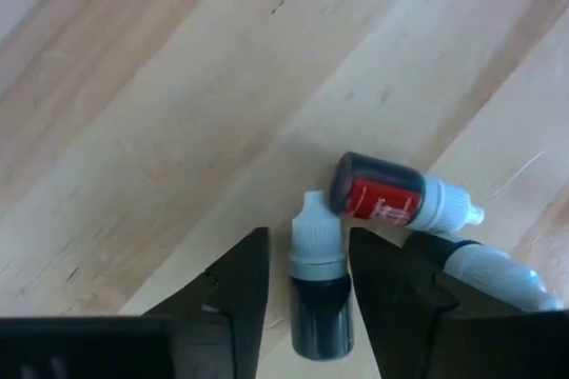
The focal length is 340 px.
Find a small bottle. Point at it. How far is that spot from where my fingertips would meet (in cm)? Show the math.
Where the fingertips would meet: at (316, 247), depth ≈ 10.9 cm
Small bottle: at (380, 190), depth ≈ 9.7 cm
Ahead = object depth - fingertip depth = 9.7 - 10.9 = -1.2 cm
Right of the fingertips ≈ 1.7 cm
Down from the fingertips ≈ -1.8 cm
Straight-line distance = √(ahead² + right² + down²) = √((-1.2)² + 1.7² + (-1.8)²) = 2.8 cm
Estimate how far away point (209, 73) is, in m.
0.106
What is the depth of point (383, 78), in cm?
11.3
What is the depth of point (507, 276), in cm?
8.3
